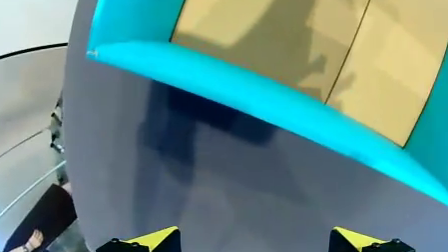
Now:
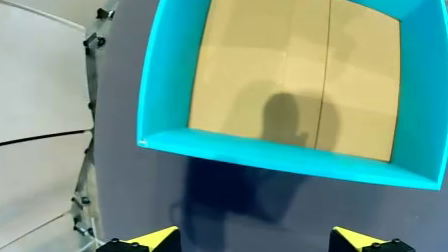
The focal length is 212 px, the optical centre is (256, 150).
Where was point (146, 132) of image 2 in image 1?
[102, 39]
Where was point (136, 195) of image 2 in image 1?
[100, 119]
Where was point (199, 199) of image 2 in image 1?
[169, 134]
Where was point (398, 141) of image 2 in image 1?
[420, 129]
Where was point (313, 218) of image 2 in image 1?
[300, 185]
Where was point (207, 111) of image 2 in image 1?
[199, 27]
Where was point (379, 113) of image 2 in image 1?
[409, 89]
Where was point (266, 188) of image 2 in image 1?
[253, 137]
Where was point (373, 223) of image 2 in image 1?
[363, 207]
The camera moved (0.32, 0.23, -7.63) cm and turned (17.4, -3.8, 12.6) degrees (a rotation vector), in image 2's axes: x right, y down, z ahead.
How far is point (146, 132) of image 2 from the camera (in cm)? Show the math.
In image 1: (102, 39)
Lens distortion: too large to triangulate
Depth ≈ 21.3 cm
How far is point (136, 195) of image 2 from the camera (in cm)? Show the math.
In image 1: (100, 119)
Lens distortion: too large to triangulate
Depth ≈ 37.5 cm
